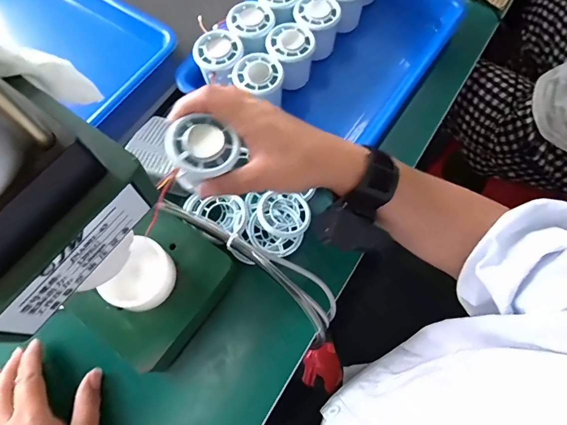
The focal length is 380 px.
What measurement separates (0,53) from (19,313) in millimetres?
120

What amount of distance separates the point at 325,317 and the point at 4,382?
289 mm

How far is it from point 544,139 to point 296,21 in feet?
1.738

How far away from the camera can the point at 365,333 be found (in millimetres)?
603

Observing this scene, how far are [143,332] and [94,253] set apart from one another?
18.8 cm

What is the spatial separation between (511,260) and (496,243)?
23 millimetres

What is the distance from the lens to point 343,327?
2.079 feet

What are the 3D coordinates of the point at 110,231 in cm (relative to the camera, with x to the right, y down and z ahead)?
(-8.0, 0.9, 17.4)

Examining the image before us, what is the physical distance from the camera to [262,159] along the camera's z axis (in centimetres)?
29.5

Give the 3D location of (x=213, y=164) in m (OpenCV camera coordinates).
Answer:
(-0.054, -0.037, 0.293)

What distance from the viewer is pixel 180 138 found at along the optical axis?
0.293 m

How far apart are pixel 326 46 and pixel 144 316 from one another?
0.389 m

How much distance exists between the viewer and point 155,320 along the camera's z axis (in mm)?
339

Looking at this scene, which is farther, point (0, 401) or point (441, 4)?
point (441, 4)

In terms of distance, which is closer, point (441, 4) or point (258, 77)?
point (258, 77)

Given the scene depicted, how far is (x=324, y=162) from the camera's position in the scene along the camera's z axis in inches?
11.99

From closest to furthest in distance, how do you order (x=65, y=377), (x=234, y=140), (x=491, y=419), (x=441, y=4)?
(x=491, y=419) < (x=234, y=140) < (x=65, y=377) < (x=441, y=4)

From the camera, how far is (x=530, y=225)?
1.096ft

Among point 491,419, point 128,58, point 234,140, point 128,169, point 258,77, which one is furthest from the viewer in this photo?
point 128,58

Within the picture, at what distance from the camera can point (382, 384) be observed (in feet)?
1.167

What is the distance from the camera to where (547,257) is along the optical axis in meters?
0.289

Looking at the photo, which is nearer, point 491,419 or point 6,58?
point 6,58

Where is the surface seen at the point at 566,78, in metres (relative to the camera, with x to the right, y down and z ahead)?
(0.506, -0.239, 0.670)
